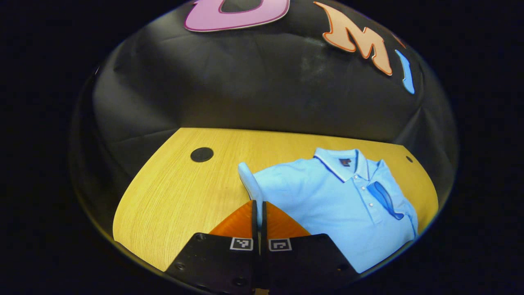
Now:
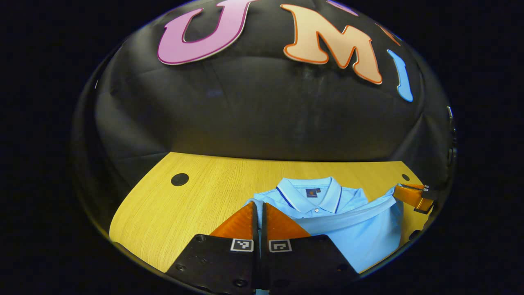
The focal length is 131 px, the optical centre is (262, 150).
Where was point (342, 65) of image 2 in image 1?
[365, 56]
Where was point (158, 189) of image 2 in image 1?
[174, 169]
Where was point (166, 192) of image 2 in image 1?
[187, 171]
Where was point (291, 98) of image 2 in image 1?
[323, 76]
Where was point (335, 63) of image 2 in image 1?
[359, 53]
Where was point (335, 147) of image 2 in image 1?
[354, 126]
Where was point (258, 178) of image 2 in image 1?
[292, 150]
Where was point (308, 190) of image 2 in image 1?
[340, 159]
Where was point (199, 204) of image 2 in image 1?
[238, 180]
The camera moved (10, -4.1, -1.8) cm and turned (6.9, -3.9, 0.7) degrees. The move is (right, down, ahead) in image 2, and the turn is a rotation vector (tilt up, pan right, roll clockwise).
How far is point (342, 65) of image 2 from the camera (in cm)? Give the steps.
Match in image 1: (365, 56)
Lens distortion: too large to triangulate
Depth by eye ≈ 22.4 cm
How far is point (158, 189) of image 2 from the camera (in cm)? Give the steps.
Match in image 1: (174, 169)
Lens distortion: too large to triangulate
Depth by eye ≈ 23.0 cm
